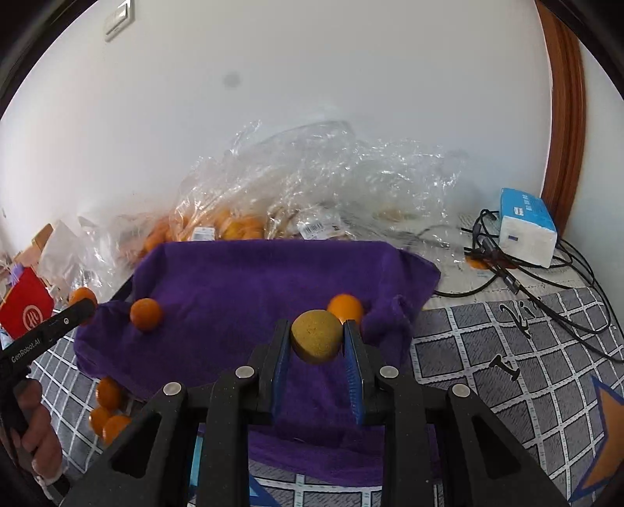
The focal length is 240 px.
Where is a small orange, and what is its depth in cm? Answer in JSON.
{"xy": [146, 312], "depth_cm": 20.9}
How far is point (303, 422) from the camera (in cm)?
14.1
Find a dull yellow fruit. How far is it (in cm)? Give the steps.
Position in the image: (317, 330)
Endpoints: (316, 309), (316, 363)
Size in the image = 363 - 309 = 54 px
Real size ~ 2.5 cm
Depth = focal length * real size / size in the image = 240 * 2.5 / 54 = 11.1 cm
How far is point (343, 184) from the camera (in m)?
0.303
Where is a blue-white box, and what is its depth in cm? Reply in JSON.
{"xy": [516, 222], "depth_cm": 22.6}
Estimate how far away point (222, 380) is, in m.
0.070
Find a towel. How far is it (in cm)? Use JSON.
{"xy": [222, 295], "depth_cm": 25.8}
